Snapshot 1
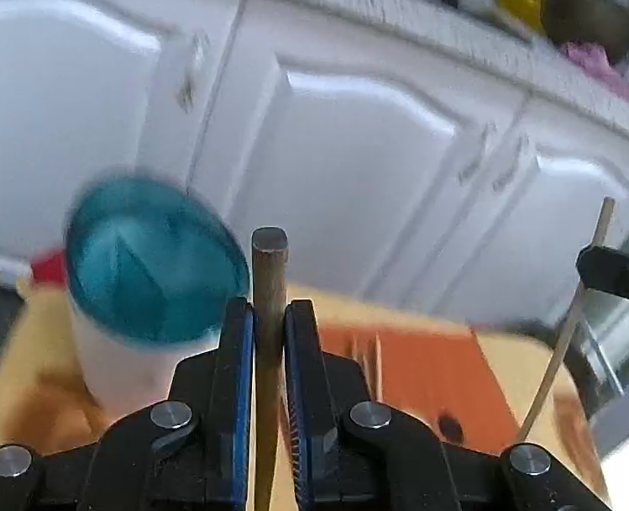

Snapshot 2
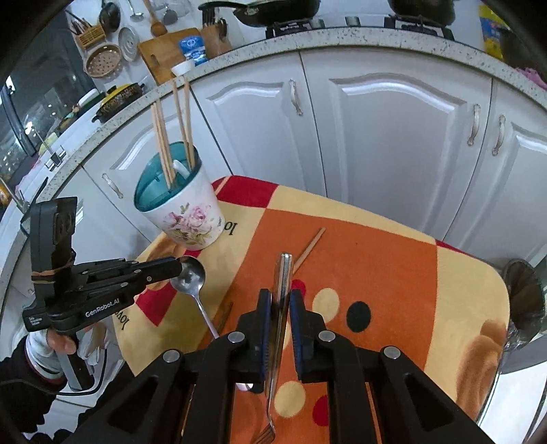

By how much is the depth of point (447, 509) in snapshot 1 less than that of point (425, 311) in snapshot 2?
11.6 centimeters.
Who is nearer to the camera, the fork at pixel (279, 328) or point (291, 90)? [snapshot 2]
The fork at pixel (279, 328).
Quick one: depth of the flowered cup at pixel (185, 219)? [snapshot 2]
26.6 centimeters.
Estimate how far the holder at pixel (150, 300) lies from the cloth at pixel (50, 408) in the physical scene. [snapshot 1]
11.6 centimeters.
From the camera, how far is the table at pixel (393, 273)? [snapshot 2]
21.9 centimeters.
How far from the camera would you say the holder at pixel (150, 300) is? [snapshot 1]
33.8 centimeters.
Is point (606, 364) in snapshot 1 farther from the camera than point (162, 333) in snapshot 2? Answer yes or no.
Yes.
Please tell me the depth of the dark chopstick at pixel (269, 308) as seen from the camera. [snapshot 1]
11.8 centimeters.
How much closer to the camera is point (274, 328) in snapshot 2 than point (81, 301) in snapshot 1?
15.7 centimeters.
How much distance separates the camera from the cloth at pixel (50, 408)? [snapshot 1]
33.2 centimeters.
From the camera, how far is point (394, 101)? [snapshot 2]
33.2 centimeters.
